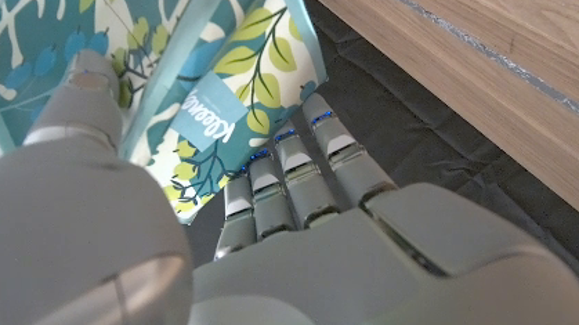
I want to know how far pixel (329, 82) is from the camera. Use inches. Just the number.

29.9

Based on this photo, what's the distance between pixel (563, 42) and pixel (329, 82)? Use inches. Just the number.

20.4

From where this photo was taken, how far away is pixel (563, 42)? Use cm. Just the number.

26.4

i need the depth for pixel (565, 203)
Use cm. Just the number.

51.3

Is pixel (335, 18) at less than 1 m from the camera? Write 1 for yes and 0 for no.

1

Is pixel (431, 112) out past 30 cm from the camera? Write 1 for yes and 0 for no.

1

